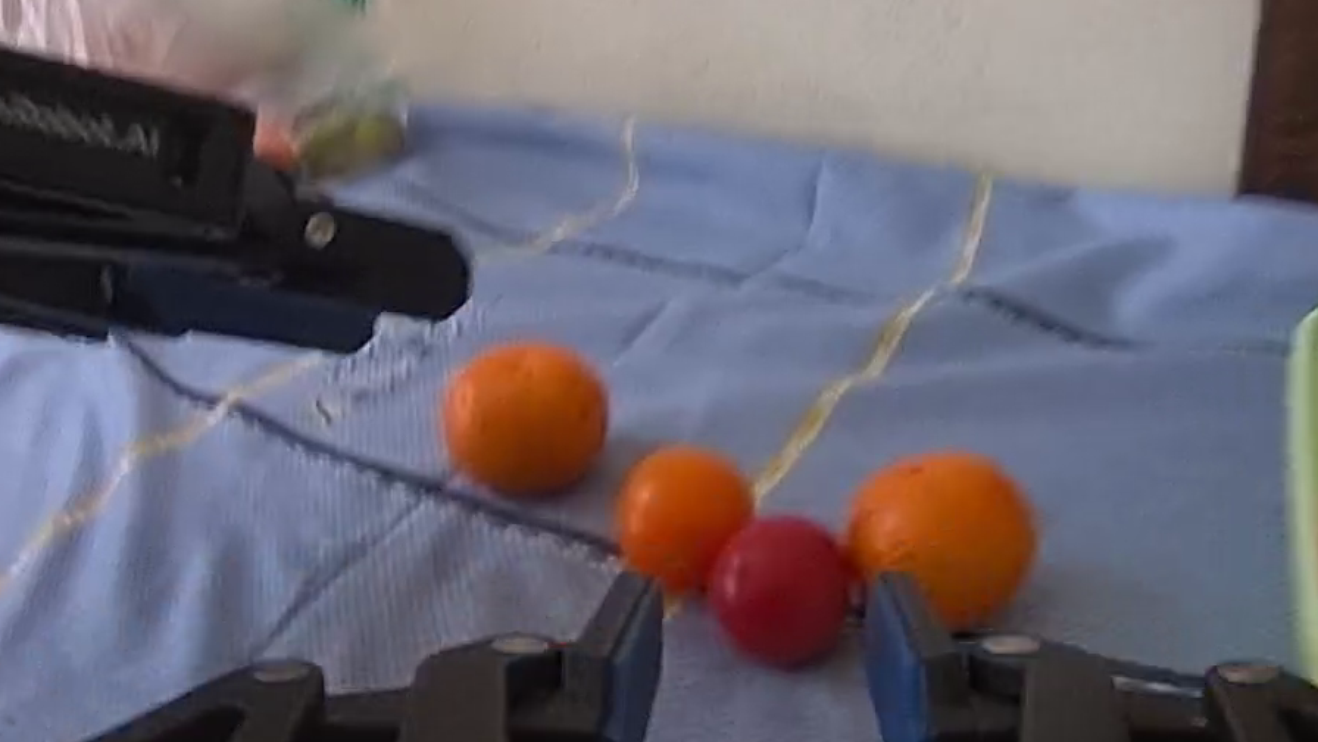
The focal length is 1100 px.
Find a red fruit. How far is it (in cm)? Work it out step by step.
Pixel: (777, 591)
Edge pixels: (757, 662), (805, 517)
Apparent size = sqrt((805 - 757)**2 + (662 - 517)**2) = 153 px
Real size ~ 2.9 cm
Depth = focal length * real size / apparent size = 1100 * 2.9 / 153 = 20.8 cm
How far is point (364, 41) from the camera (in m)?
0.523
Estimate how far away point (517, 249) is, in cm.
41.1
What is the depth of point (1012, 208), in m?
0.417
